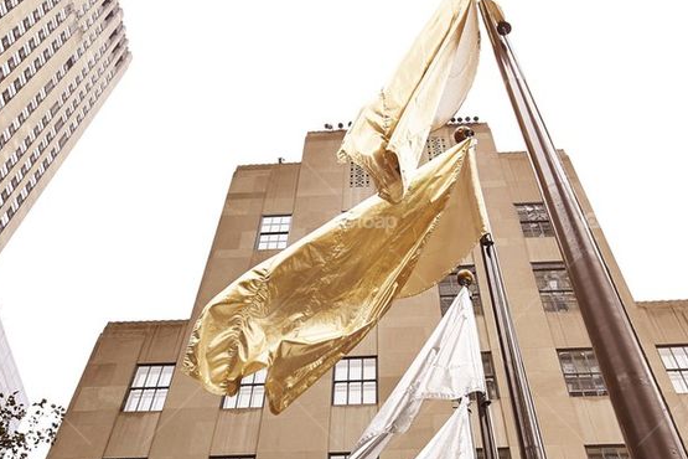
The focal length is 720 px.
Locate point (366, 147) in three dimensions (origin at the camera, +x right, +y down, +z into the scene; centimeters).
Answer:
(27, -98, 855)

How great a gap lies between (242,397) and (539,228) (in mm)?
11307

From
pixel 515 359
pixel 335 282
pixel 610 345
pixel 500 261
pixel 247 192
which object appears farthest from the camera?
pixel 247 192

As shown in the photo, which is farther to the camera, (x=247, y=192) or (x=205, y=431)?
(x=247, y=192)

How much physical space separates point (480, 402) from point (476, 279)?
483 inches

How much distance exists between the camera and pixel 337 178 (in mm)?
27466

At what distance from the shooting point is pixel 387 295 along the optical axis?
980 cm

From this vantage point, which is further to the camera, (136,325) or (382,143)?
(136,325)

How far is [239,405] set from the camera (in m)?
19.7

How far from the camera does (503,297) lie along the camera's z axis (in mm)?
9231

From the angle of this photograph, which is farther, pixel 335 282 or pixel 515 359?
pixel 335 282

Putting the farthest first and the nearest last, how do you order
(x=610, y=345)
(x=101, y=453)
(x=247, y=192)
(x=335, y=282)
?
1. (x=247, y=192)
2. (x=101, y=453)
3. (x=335, y=282)
4. (x=610, y=345)

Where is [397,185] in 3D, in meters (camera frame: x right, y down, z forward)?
(0.62, -0.50, 8.29)

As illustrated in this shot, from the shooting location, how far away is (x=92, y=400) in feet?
66.6

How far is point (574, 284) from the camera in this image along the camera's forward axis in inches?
247

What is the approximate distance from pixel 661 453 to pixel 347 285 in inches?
217

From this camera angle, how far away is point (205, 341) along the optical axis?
28.4 ft

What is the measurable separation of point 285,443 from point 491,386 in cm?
557

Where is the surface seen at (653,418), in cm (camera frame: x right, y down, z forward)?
(218, 133, 502)

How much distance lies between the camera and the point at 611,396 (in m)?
5.38

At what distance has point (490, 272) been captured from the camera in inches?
382

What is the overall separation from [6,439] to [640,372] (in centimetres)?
1314

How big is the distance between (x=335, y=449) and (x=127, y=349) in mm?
7671
